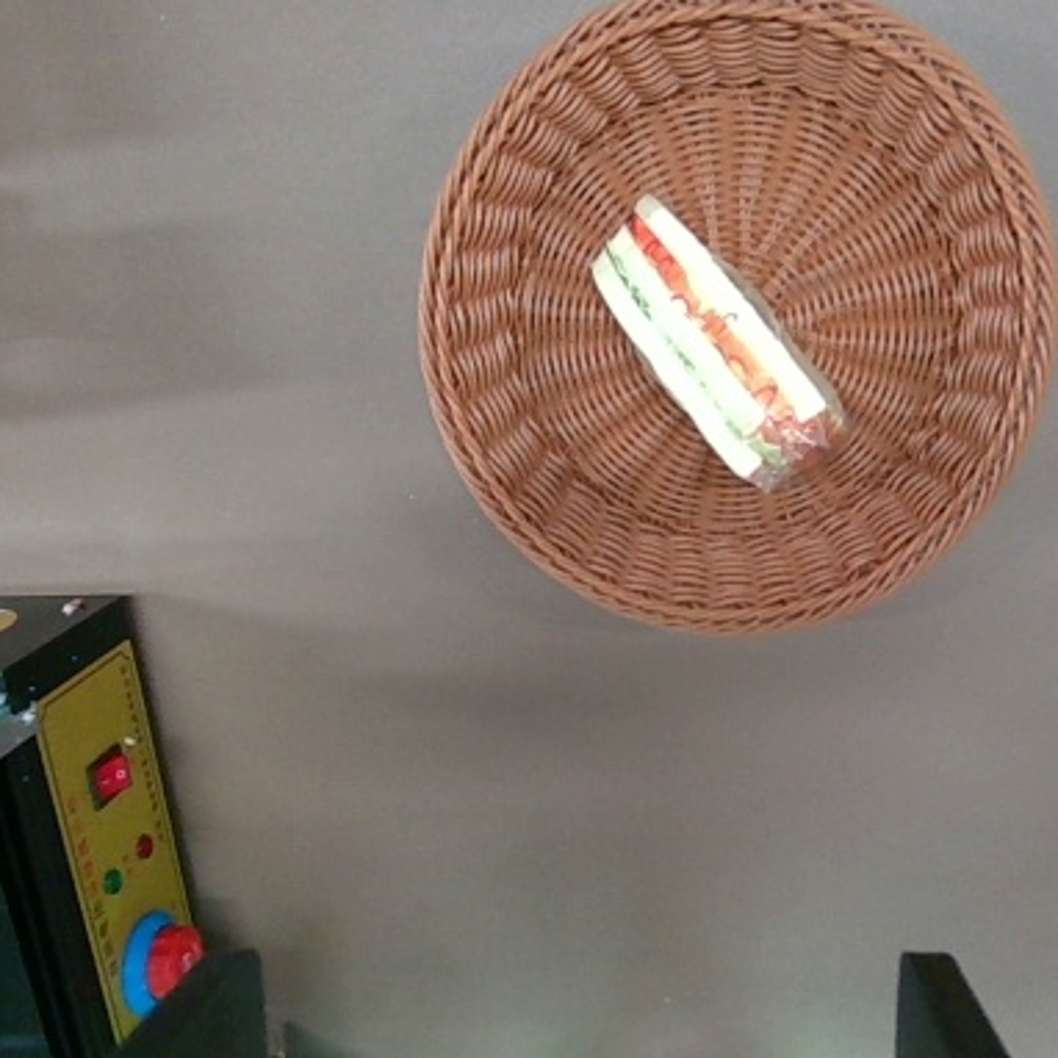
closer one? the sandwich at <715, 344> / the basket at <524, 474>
sandwich
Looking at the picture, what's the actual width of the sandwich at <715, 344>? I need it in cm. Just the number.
5.5
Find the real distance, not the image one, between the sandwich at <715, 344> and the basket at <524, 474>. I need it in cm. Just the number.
13.2
